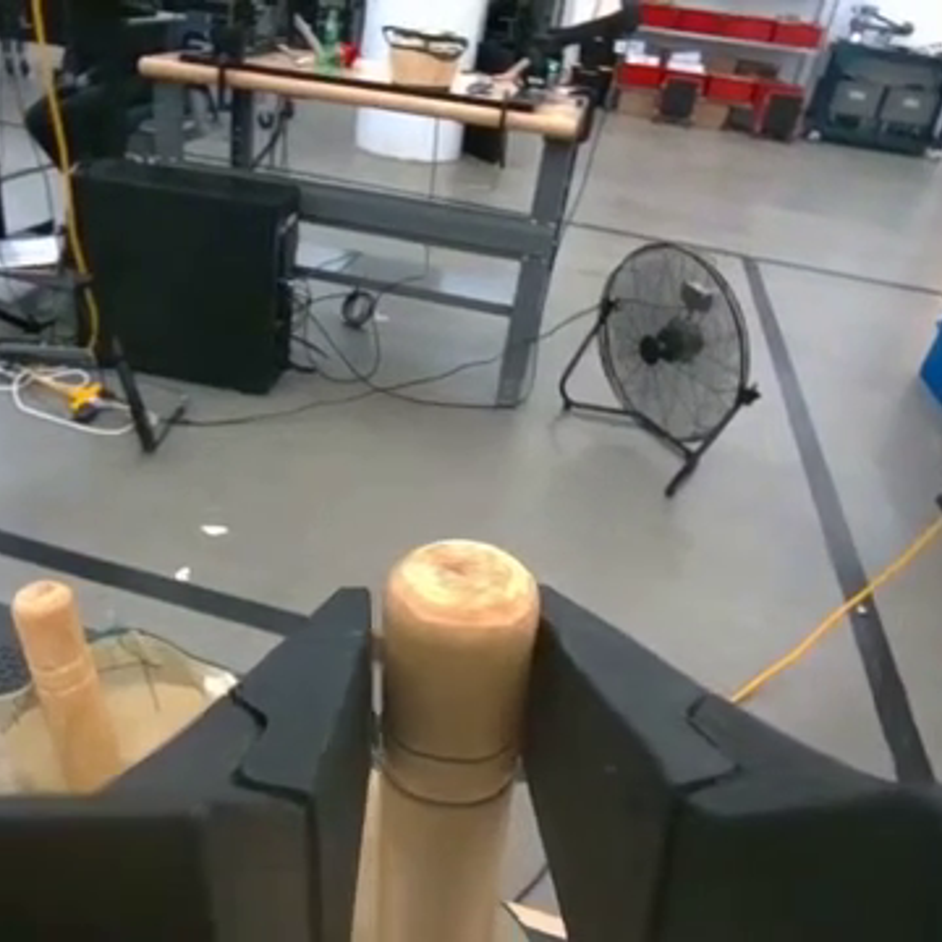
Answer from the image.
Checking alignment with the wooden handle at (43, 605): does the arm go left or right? Left.
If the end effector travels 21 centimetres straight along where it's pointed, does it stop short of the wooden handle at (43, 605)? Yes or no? No.
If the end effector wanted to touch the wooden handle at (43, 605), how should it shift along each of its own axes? Left: 9.5 centimetres; down: 5.4 centimetres; forward: 10.0 centimetres.
